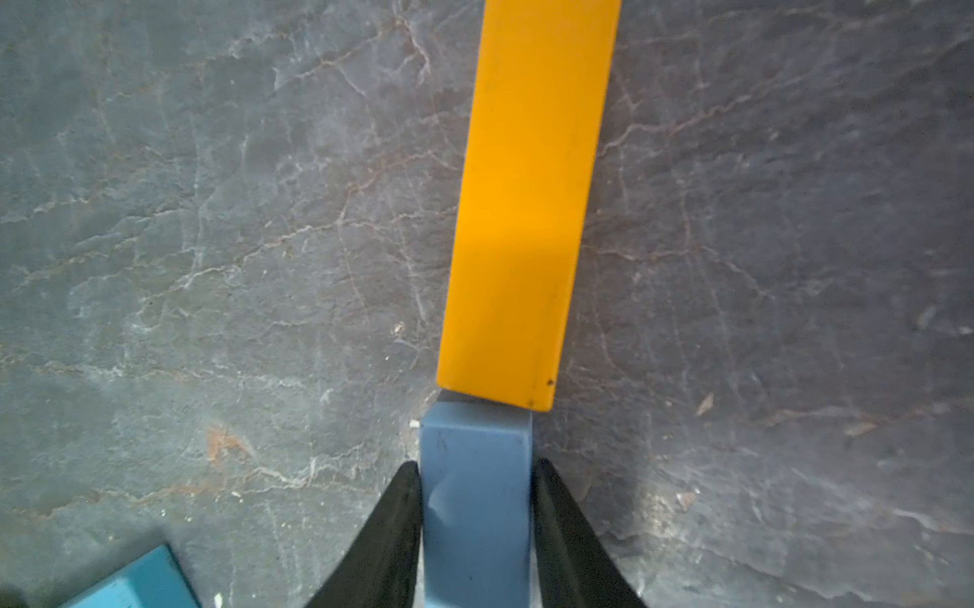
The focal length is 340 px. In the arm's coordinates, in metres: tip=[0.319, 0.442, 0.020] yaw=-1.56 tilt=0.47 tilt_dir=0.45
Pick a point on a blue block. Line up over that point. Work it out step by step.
Blue block: pixel (475, 438)
Spot straight below the gripper: (481, 489)
Gap right in the image ≈ 0.000 m
Gap up in the image ≈ 0.018 m
Image right, in the arm's axes = (cos(yaw), sin(yaw)) = (cos(-1.56), sin(-1.56)) = (0.011, -1.000)
Image up, in the arm's axes = (-sin(yaw), cos(yaw)) = (1.000, 0.011)
Move = gap right · image right + gap up · image up = 0.000 · (0.011, -1.000) + 0.018 · (1.000, 0.011) = (0.018, 0.000) m
Target = tip + move = (0.319, 0.442) + (0.018, 0.000) = (0.337, 0.442) m
Length of the move = √(0.018² + 0.000²) = 0.018 m
Lined up before moving (within 0.02 m)? 0.018 < 0.02, so yes
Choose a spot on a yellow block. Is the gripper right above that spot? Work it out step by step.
Yellow block: pixel (546, 41)
Spot straight below the gripper: (481, 489)
Gap right in the image ≈ 0.017 m
Gap up in the image ≈ 0.103 m
Image right, in the arm's axes = (cos(yaw), sin(yaw)) = (cos(-1.56), sin(-1.56)) = (0.011, -1.000)
Image up, in the arm's axes = (-sin(yaw), cos(yaw)) = (1.000, 0.011)
Move = gap right · image right + gap up · image up = 0.017 · (0.011, -1.000) + 0.103 · (1.000, 0.011) = (0.103, -0.016) m
Target = tip + move = (0.319, 0.442) + (0.103, -0.016) = (0.422, 0.426) m
Length of the move = √(0.103² + (-0.016)²) = 0.104 m
Lined up (within 0.02 m)? 0.104 ≥ 0.02, so no
